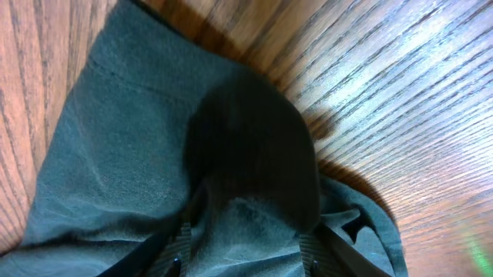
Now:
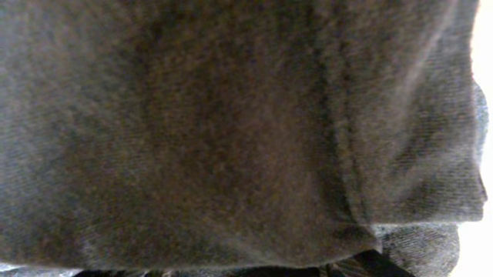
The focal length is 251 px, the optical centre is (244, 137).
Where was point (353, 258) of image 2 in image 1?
on the gripper
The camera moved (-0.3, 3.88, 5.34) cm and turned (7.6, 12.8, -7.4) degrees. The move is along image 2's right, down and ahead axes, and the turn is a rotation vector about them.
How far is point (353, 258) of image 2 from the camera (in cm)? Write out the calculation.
In image 1: it moves with the camera, so can't triangulate
Estimated depth ≈ 6.6 cm
